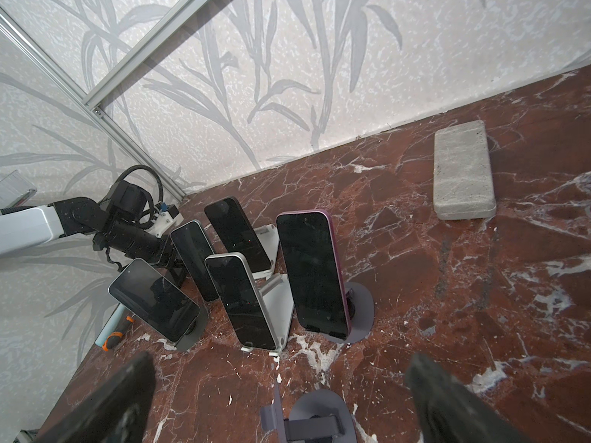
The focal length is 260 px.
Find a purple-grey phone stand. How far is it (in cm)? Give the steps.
Pixel: (321, 420)
Endpoints: (260, 412), (349, 412)
Apparent size = 349 - 260 = 89 px
True size ~ 10.1 cm
Depth = focal length * true size / apparent size = 260 * 10.1 / 89 = 29.5 cm
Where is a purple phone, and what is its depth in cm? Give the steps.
Pixel: (305, 230)
Endpoints: (302, 211), (324, 333)
Apparent size = sqrt((324 - 302)**2 + (333 - 211)**2) = 124 px
True size ~ 14.5 cm
Depth = focal length * true size / apparent size = 260 * 14.5 / 124 = 30.4 cm
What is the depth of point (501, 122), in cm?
41.6
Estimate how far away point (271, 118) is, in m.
0.675
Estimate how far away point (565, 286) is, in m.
0.258
